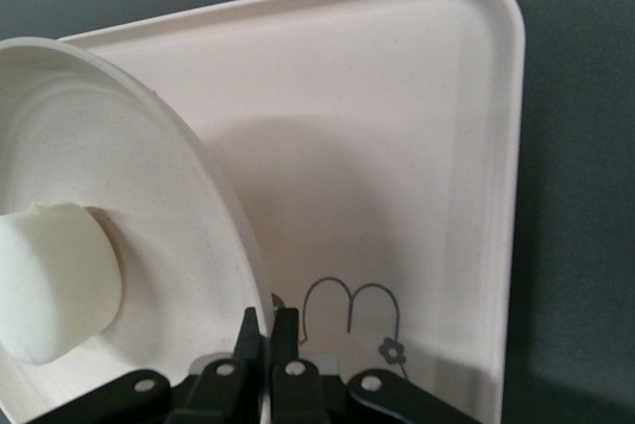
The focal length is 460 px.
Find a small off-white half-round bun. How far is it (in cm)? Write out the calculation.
Pixel: (55, 281)
Edge pixels: (40, 205), (67, 352)
Size in the image = √((67 − 40)² + (352 − 205)²) = 149 px
Actual size ≈ 6.0 cm
Distance from the camera = focal length × actual size / size in the image = 460 × 6.0 / 149 = 18.5 cm
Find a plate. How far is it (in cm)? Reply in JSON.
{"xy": [42, 123], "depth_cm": 18.8}
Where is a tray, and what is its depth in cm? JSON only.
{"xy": [353, 105], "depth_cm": 19.5}
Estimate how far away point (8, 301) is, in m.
0.18
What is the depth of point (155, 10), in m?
0.27
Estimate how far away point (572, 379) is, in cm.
14.6
